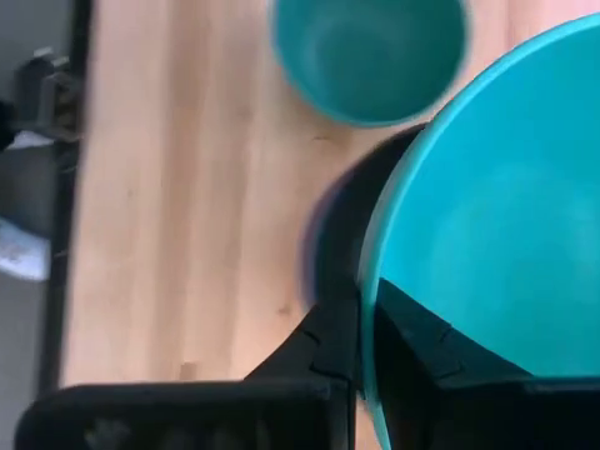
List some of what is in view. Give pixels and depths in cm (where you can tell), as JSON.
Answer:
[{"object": "turquoise bowl", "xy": [559, 188], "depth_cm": 13.6}, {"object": "black bowl", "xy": [336, 238]}]

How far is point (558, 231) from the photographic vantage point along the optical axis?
0.460 ft

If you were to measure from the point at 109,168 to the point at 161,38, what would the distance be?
0.401ft

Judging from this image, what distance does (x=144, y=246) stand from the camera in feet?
1.180

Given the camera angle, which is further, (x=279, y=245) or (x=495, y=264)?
(x=279, y=245)

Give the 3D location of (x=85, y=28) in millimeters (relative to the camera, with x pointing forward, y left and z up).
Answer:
(364, 184, 170)

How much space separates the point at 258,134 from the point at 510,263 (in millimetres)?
266

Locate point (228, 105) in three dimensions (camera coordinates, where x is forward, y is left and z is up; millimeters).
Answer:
(364, 62, 105)

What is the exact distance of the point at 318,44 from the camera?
0.357 m

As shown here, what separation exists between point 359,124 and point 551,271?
0.192 metres

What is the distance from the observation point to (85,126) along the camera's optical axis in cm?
35.8

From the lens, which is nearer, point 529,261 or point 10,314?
point 529,261

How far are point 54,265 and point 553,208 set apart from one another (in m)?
0.371

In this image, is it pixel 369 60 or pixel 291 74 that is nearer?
pixel 291 74

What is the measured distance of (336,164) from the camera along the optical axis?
1.194ft

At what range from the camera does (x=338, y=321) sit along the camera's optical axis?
76 mm

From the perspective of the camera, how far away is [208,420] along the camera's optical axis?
3.6cm

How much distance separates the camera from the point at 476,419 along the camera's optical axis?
4.7 cm
